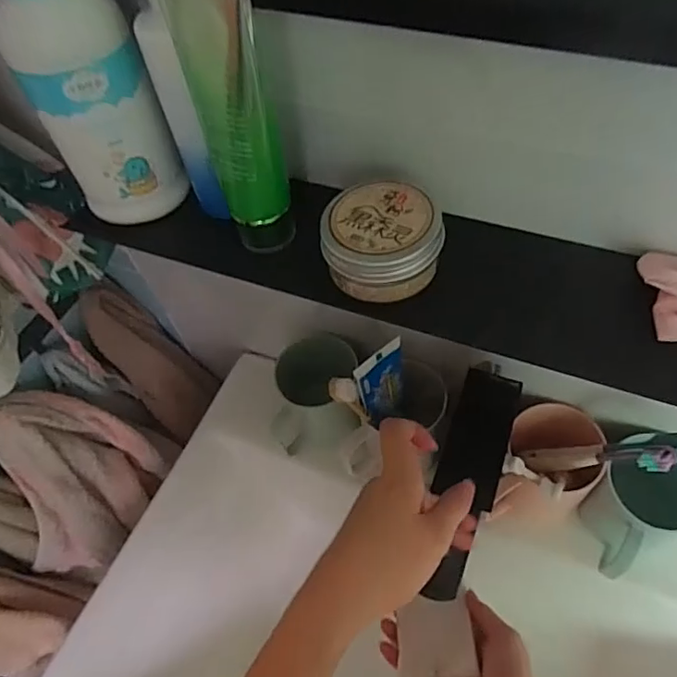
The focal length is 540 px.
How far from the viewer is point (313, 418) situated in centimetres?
55.5

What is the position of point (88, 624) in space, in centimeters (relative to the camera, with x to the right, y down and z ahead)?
(-23.7, 27.6, 52.3)

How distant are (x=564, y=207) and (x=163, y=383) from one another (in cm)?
57.3

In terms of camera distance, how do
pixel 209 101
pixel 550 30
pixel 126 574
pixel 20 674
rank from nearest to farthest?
pixel 550 30, pixel 209 101, pixel 126 574, pixel 20 674

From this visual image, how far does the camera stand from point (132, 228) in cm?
37.7

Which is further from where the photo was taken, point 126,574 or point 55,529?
point 55,529

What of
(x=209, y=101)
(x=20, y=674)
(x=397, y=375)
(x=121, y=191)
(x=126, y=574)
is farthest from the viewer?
(x=20, y=674)

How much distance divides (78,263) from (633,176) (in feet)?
1.40

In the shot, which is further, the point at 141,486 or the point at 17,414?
the point at 141,486

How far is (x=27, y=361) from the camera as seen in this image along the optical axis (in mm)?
606

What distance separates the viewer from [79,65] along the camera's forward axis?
0.30 meters

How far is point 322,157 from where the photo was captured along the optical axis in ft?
1.19

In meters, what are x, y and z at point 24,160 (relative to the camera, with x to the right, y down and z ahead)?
(-0.243, -0.138, 0.441)

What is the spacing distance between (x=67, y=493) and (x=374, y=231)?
0.52 m

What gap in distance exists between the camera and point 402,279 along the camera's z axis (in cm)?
29.8

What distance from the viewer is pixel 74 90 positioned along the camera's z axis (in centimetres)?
30.3

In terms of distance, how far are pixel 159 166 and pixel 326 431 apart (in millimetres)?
310

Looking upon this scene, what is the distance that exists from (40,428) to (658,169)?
23.74 inches

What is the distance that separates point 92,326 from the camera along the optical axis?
0.66 metres

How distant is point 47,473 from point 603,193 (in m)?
0.60

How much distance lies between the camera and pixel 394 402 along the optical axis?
48.6 cm

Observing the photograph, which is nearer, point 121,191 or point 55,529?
point 121,191

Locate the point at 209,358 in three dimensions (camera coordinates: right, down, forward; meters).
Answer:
(-0.171, 0.029, 0.742)
